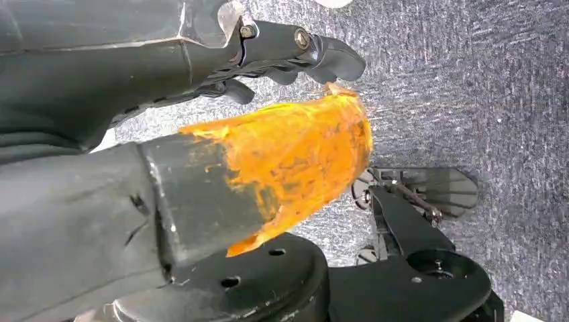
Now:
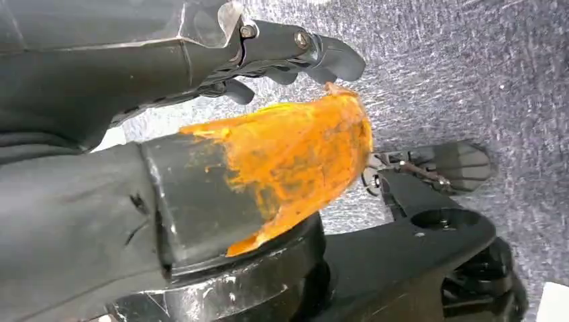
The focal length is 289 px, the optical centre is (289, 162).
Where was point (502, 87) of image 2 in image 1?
[500, 121]
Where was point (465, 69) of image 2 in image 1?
[466, 97]
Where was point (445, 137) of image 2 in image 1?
[438, 162]
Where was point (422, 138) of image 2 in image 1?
[416, 159]
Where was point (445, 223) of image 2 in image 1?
[439, 265]
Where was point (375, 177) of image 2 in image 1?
[365, 192]
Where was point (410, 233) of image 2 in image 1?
[407, 276]
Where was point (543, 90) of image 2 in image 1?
[538, 129]
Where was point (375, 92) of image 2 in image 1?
[375, 107]
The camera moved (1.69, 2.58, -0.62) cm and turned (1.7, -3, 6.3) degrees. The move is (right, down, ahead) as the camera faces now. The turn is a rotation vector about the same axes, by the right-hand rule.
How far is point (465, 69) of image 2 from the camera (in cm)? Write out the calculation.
Same point in image 1: (466, 97)
Lens distortion: small
Without the rotation = (466, 97) rotated by (-1.7, 3, -6.3) degrees = (478, 84)
Parallax in y = 84 - 69 = 15 px
Pixels from centre = 84 - 162 = -78 px
Depth = (focal length * move down - pixels from centre * move ahead) / parallax = (289 * 2.58 - (-78) * (-0.62)) / 15 = (745.62 - 48.36) / 15 = 697.26 / 15 = 46.5 cm
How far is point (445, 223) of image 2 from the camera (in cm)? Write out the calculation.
Same point in image 1: (439, 265)
Lens distortion: small
Without the rotation = (439, 265) rotated by (-1.7, 3, -6.3) degrees = (472, 259)
Parallax in y = 259 - 223 = 36 px
Pixels from centre = 259 - 162 = 97 px
Depth = (focal length * move down - pixels from centre * move ahead) / parallax = (289 * 2.58 - 97 * (-0.62)) / 36 = (745.62 - (-60.14)) / 36 = 805.76 / 36 = 22.4 cm
